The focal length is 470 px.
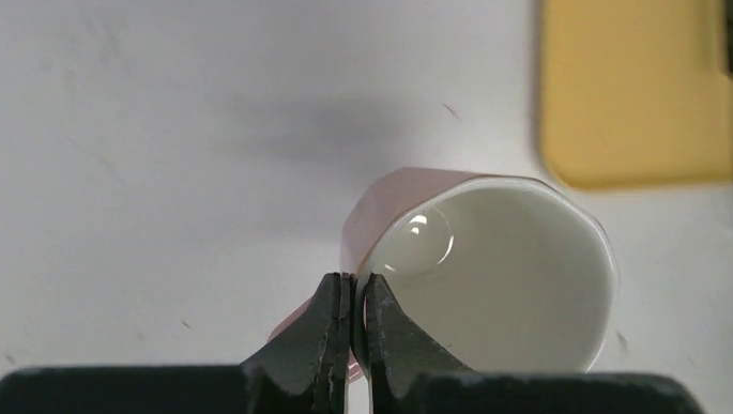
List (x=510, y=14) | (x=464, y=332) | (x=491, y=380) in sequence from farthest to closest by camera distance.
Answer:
(x=510, y=14)
(x=464, y=332)
(x=491, y=380)

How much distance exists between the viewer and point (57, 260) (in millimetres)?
321

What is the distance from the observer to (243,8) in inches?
11.53

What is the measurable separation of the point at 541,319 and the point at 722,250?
0.25 meters

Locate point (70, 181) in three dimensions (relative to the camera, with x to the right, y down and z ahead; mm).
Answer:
(-200, -17, 311)

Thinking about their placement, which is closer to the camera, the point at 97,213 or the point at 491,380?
the point at 491,380

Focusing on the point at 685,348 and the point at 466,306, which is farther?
the point at 685,348

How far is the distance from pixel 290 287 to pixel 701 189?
29.4 cm

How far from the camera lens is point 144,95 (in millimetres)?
301

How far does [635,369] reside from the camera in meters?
0.34

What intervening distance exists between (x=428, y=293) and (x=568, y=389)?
16.7 cm

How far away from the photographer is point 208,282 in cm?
32.6

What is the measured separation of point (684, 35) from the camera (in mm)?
297

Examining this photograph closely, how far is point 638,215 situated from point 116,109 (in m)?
0.36

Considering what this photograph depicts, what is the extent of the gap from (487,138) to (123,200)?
0.815ft

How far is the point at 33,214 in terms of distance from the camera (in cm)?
31.4

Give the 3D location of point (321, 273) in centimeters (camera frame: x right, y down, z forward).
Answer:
(-3.2, 4.7, 32.6)

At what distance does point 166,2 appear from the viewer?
291 mm

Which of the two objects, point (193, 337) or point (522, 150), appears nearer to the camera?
point (522, 150)

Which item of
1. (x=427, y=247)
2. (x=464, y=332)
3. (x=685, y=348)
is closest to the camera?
(x=464, y=332)

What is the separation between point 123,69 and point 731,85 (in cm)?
39.4

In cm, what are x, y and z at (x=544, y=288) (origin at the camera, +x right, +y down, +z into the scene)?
(6.5, 3.0, 17.0)

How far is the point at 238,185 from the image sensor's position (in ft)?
1.03
